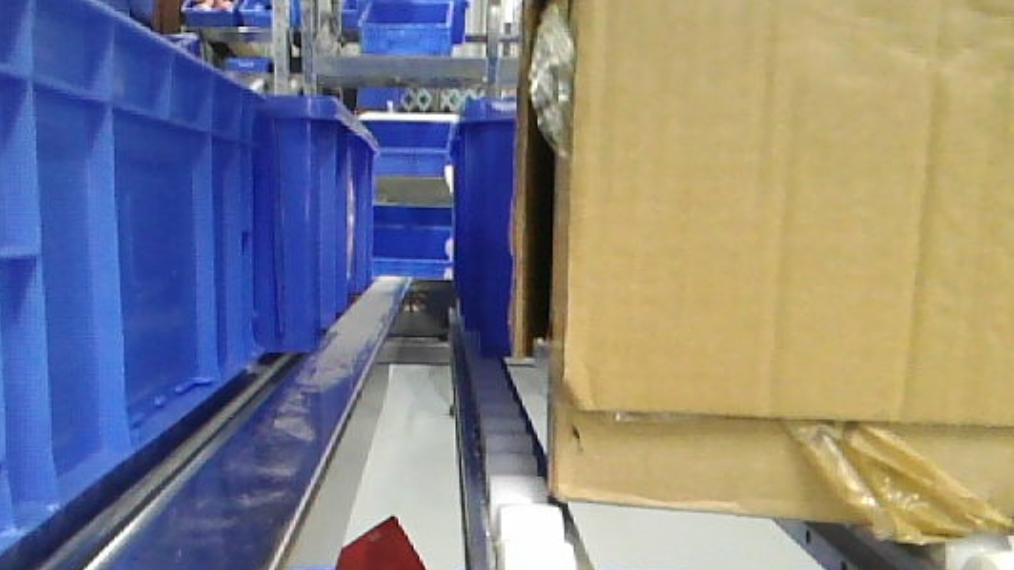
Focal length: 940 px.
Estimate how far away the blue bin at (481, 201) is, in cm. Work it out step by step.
Actual span ≈ 15.5 cm
Opposite edges: (479, 334), (484, 99)
Apparent span = sqrt((484 - 479)^2 + (334 - 99)^2) = 235 px
Depth = focal length * actual span / apparent span = 940 * 15.5 / 235 = 62.0 cm
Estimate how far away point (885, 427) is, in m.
0.304
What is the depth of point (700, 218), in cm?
29.8
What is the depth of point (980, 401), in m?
0.296
